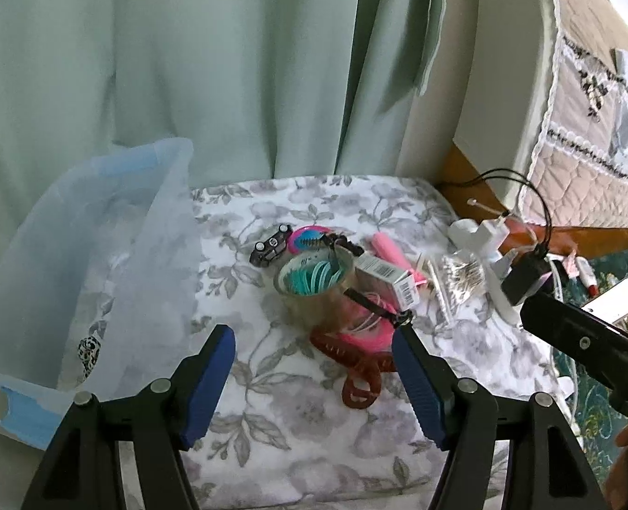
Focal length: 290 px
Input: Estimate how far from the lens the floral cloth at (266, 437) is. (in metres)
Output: The camera is 0.223 m from the floral cloth at (266, 437).
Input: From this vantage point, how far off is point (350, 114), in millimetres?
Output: Its depth is about 410 mm.
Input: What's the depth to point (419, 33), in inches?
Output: It's about 11.9 in away.
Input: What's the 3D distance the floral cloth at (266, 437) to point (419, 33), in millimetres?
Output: approx 536 mm
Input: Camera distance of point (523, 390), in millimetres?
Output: I'd say 243 mm.
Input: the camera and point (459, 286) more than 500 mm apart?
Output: no
